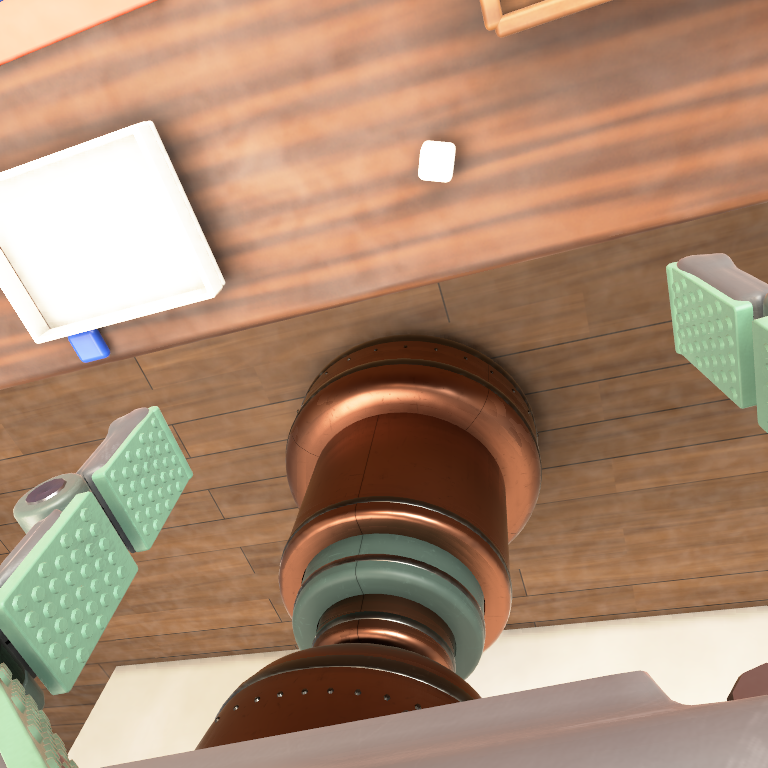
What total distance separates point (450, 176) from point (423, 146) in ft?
0.08

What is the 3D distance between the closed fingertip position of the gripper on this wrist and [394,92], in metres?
0.29

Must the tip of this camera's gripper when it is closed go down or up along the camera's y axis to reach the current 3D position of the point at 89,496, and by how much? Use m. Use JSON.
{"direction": "down", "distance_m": 0.027}

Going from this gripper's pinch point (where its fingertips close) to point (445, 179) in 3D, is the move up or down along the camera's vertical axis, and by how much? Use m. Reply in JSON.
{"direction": "up", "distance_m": 0.128}

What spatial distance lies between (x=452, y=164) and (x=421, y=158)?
2.0 centimetres

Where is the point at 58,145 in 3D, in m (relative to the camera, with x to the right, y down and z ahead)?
(-0.229, -0.168, 0.441)

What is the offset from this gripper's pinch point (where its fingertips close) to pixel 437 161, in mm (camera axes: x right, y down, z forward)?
(27, -138, 223)

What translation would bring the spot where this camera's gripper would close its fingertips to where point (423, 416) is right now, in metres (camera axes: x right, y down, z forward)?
(0.065, 0.060, 0.963)

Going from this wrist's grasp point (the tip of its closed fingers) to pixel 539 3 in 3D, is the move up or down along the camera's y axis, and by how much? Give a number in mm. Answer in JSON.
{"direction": "up", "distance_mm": 197}

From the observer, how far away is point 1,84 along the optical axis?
1.394 ft

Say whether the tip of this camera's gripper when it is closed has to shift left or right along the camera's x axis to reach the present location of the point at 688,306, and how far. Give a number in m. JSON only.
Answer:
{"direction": "right", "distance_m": 0.065}

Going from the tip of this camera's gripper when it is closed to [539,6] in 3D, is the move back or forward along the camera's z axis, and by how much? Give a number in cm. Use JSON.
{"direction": "forward", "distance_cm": 15.7}

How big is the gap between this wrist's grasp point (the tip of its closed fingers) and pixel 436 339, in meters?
1.08

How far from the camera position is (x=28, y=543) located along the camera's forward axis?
126 mm

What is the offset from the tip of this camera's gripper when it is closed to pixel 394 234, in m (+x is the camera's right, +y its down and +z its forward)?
(0.001, -0.104, 0.272)

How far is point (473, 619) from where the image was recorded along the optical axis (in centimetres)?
89.9

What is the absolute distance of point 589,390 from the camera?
4.246ft

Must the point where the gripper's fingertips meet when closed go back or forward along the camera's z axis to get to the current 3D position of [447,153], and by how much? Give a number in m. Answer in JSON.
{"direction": "forward", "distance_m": 0.220}

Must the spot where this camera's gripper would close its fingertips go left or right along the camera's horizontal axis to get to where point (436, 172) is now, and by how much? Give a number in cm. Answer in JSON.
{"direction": "right", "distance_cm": 2.7}

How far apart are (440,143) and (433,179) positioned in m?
0.02
